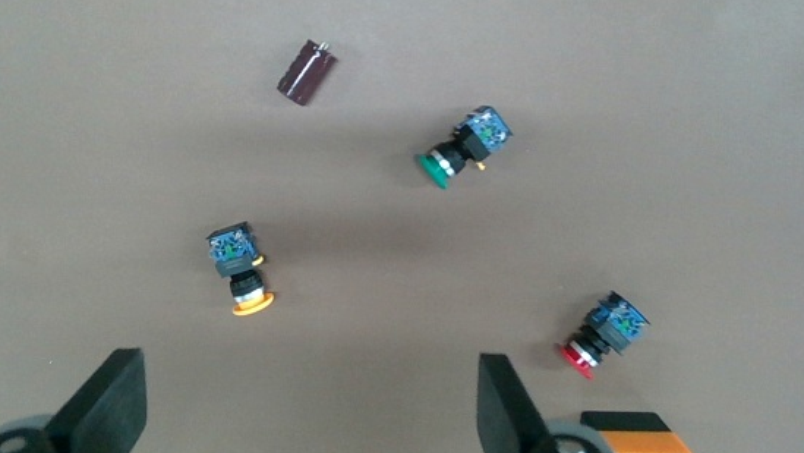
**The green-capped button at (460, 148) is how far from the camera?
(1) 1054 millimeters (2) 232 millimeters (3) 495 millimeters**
(3)

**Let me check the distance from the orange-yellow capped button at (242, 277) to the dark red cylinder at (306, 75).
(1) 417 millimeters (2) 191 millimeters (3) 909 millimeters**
(2)

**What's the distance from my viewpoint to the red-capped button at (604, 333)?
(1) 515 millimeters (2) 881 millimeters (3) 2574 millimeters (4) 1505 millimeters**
(1)

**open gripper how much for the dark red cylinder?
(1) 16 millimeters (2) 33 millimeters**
(2)

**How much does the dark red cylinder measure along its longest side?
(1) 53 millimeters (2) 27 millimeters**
(1)

